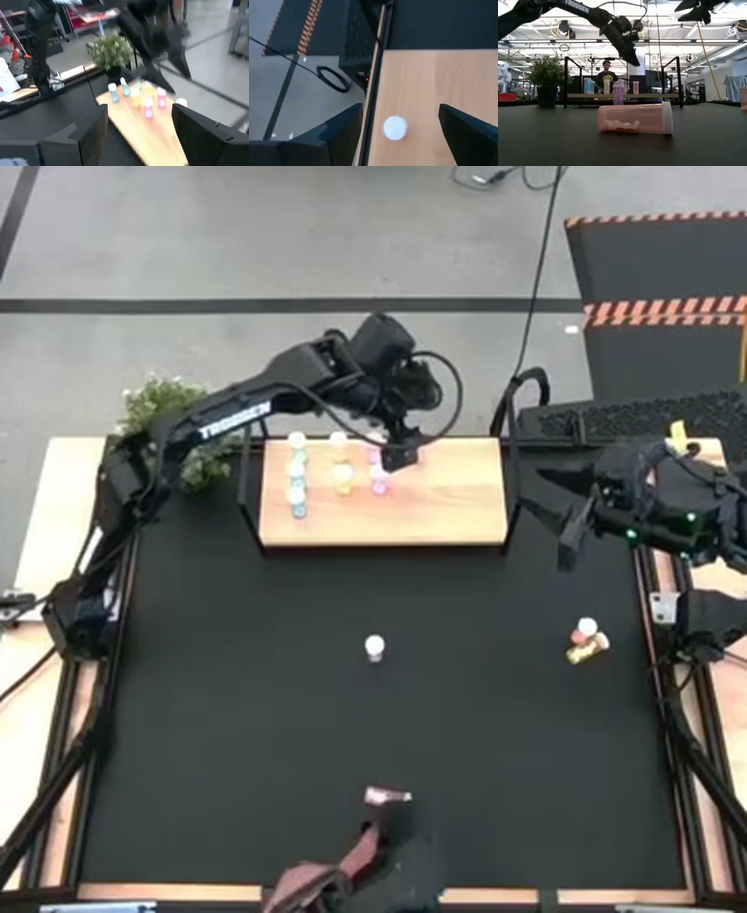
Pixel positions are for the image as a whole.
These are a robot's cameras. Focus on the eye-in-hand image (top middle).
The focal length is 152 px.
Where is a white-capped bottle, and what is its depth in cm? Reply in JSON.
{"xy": [395, 127], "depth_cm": 17.2}
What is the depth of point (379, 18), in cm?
35.4
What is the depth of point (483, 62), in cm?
23.8
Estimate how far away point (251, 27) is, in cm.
184.5
